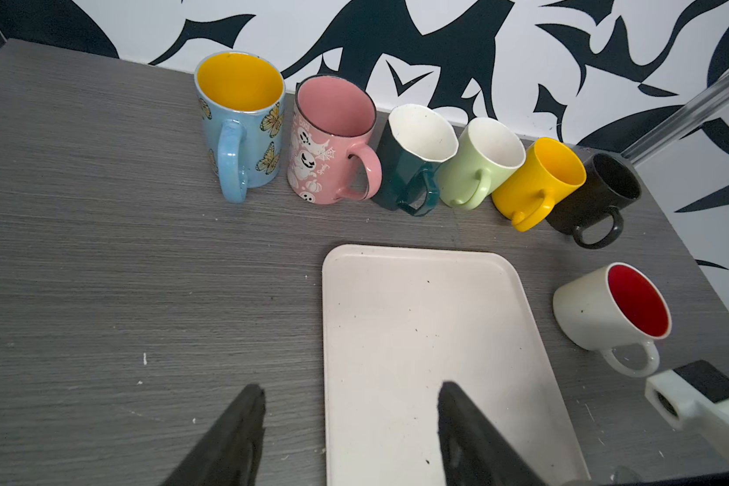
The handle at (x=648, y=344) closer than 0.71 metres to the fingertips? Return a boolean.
True
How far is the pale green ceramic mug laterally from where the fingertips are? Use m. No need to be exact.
0.16 metres to the right
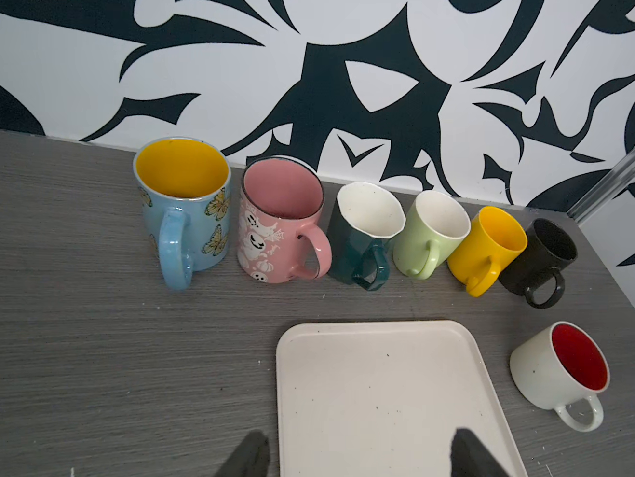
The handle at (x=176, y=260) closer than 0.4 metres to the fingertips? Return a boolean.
True
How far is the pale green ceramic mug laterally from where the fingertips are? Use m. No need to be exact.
0.09 metres to the right
